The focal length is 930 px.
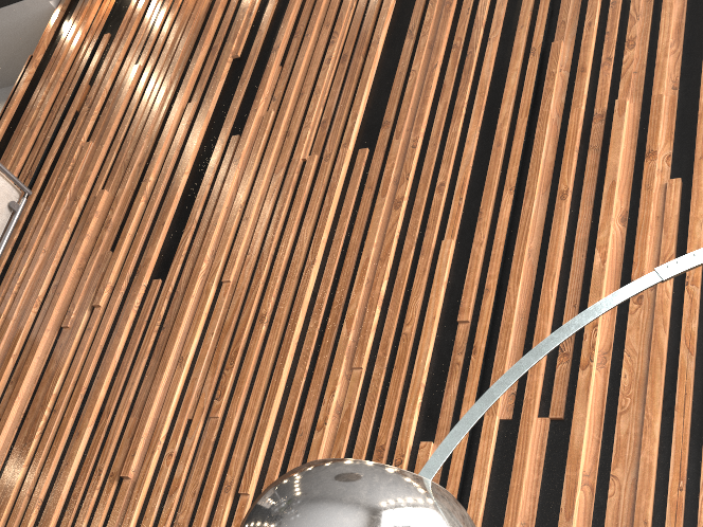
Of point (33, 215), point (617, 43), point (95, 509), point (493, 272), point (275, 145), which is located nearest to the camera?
point (493, 272)

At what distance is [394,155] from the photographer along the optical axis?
399 cm

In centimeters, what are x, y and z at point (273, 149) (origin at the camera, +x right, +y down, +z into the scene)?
(-36, -52, 440)

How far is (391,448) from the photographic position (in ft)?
10.3

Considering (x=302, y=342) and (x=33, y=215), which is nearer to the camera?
(x=302, y=342)

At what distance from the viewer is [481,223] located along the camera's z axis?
3.55 m

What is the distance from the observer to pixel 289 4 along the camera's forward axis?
16.5 feet

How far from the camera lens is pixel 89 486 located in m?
3.69

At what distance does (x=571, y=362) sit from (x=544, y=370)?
0.09m

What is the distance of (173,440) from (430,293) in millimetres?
1167

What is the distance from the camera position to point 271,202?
13.8 feet

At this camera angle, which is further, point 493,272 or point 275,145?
point 275,145

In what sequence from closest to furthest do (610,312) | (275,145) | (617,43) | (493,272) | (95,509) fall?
(610,312) → (493,272) → (95,509) → (617,43) → (275,145)

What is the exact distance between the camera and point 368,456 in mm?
3167

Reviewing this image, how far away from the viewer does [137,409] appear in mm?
3800

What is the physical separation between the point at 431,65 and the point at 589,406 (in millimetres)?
1911

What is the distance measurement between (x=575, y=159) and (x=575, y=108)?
0.25 m

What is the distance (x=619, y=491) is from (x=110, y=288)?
8.59 feet

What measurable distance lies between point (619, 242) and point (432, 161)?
0.94m

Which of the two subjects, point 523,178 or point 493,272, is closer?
point 493,272

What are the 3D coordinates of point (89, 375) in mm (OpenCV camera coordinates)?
(-1170, 497, 4072)

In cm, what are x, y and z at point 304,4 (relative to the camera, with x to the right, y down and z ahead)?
(-25, -134, 505)

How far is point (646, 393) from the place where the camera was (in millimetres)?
2844
